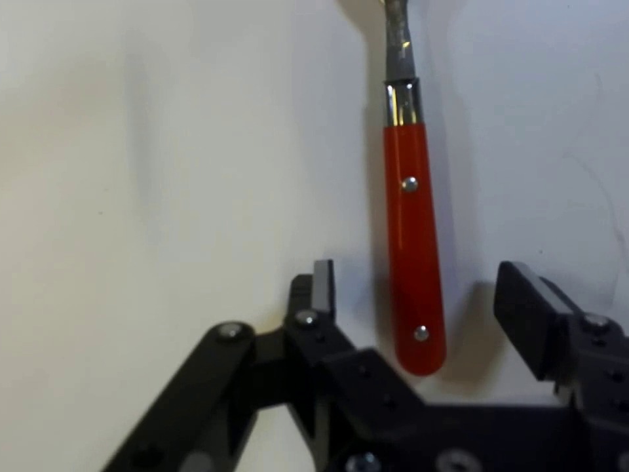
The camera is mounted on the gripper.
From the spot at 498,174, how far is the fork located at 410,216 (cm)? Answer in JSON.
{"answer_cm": 3.7}
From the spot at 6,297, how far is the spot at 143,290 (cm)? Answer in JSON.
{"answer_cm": 5.6}
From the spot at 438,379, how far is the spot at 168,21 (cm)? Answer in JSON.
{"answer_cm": 16.5}
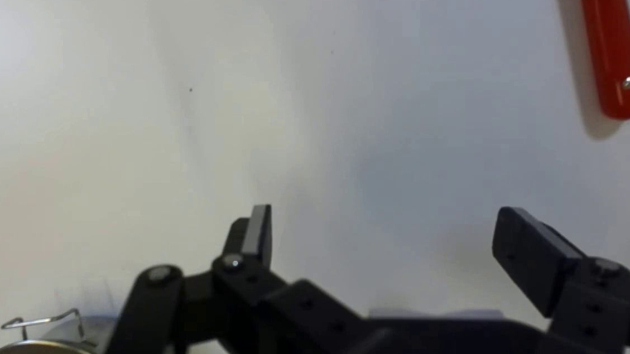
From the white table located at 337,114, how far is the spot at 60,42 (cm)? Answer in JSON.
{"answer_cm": 15.2}
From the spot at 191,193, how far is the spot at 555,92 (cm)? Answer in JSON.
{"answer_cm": 19.2}
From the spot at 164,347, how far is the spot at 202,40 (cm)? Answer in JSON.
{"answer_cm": 16.8}
